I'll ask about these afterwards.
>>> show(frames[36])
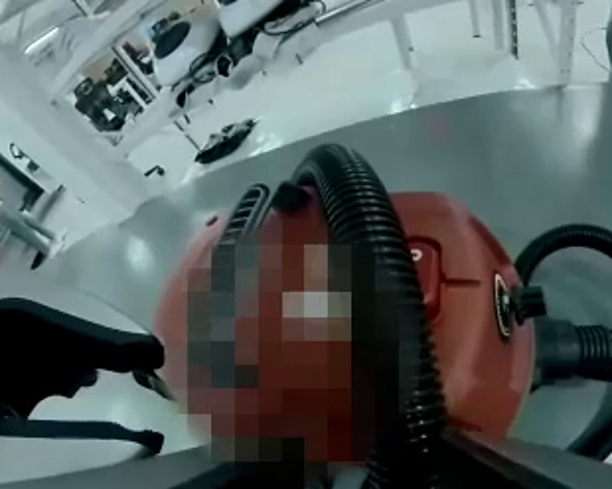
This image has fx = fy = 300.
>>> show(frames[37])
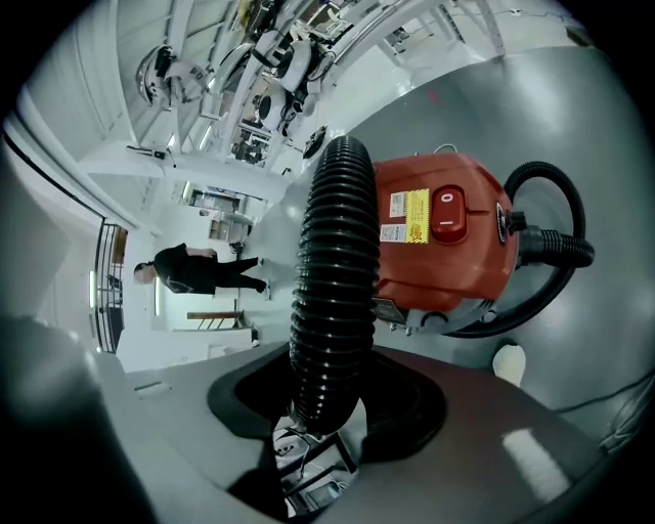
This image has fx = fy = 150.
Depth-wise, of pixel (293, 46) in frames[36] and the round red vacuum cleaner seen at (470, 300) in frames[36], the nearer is the round red vacuum cleaner seen at (470, 300) in frames[36].
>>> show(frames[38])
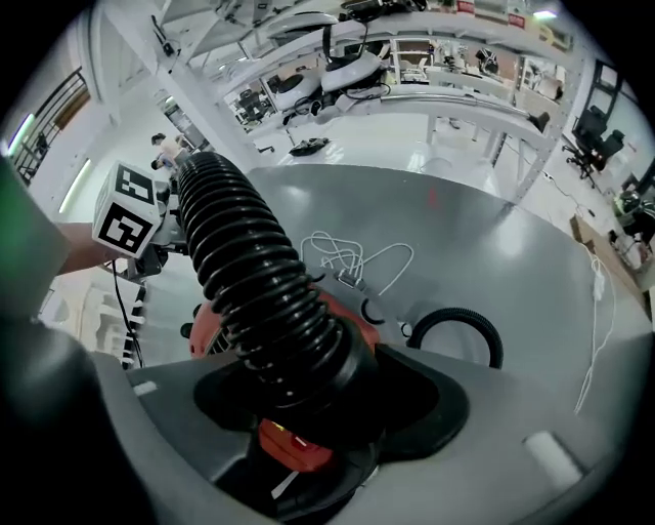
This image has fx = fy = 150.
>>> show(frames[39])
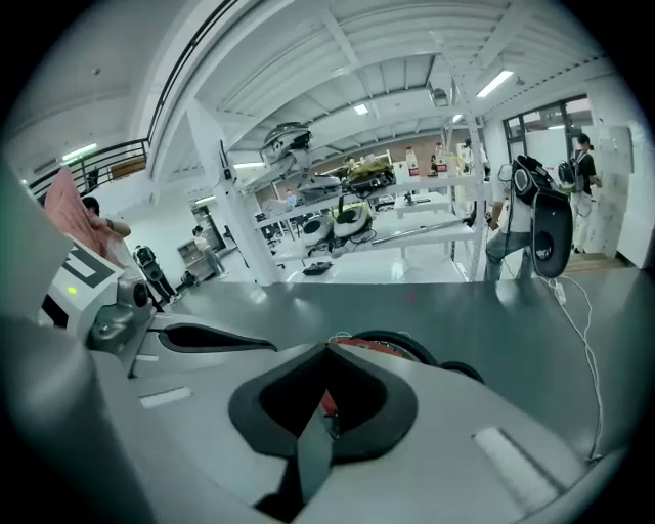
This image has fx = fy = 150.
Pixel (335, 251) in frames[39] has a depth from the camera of 127.7cm.
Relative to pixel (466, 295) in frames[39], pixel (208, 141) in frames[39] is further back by 24.9cm.
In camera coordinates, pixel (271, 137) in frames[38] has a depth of 228.0cm.
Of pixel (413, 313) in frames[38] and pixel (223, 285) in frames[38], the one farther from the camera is pixel (413, 313) in frames[38].
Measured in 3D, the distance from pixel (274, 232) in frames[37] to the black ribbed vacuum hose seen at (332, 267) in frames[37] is 191.9cm.
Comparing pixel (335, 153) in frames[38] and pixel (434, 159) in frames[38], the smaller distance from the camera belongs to pixel (434, 159) in frames[38].
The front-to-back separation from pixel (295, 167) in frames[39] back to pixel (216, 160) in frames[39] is 16.4cm.
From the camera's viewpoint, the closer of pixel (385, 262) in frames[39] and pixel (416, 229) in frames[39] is pixel (416, 229) in frames[39].
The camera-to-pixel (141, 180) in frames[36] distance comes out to 162.6cm.
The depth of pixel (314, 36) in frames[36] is 86.9cm.
